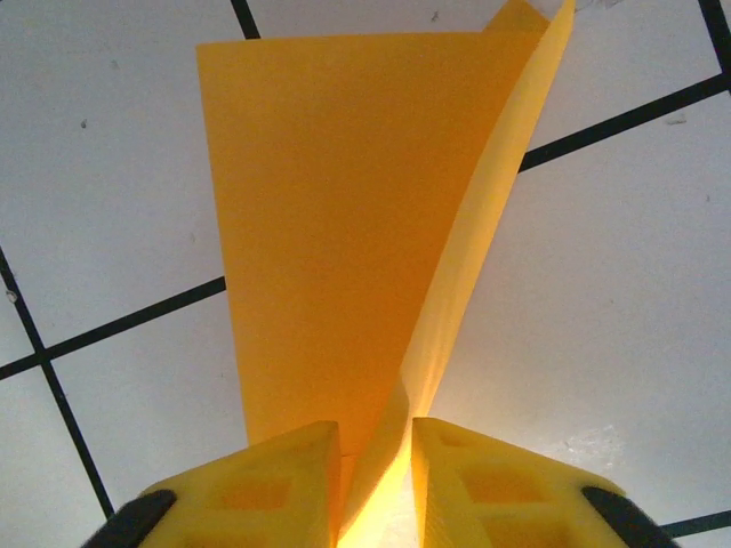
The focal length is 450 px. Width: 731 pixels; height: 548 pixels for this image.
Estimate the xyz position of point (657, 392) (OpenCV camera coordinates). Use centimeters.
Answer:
(7.2, 2.8, 11.0)

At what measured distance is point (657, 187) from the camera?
4.14 inches

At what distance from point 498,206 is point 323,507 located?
0.078 m

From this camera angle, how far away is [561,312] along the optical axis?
112mm

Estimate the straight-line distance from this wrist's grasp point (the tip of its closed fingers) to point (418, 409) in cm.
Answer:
2.3

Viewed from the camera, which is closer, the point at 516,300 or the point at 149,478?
the point at 516,300

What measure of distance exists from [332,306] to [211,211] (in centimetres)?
4.3

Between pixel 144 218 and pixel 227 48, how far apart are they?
52mm

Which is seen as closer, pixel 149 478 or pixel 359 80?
pixel 359 80

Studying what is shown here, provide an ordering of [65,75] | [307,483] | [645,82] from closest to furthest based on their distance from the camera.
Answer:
1. [307,483]
2. [645,82]
3. [65,75]

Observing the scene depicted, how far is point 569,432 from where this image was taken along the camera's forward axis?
0.115 meters

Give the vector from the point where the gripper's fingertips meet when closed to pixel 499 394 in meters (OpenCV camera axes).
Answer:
(0.033, -0.004, 0.024)

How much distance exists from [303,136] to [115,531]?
0.091m

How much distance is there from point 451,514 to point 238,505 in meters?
0.034

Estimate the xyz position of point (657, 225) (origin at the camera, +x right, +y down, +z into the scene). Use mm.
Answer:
(69, -13, 106)

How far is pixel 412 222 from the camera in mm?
111

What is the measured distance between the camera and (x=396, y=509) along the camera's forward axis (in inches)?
4.93

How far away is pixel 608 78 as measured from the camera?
4.10 inches

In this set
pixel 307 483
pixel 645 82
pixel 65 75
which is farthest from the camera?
pixel 65 75

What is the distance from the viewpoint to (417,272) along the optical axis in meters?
0.112

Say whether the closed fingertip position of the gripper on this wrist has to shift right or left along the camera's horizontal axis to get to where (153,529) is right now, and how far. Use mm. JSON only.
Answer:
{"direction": "left", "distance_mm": 29}

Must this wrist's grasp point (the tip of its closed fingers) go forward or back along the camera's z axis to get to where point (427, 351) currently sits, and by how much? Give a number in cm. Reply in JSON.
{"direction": "forward", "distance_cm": 1.9}

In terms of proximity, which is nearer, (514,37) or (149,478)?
(514,37)

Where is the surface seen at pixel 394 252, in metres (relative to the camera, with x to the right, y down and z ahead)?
(0.007, -0.006, 0.113)

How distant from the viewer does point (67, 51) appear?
0.126 metres

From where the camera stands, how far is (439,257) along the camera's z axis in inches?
4.36
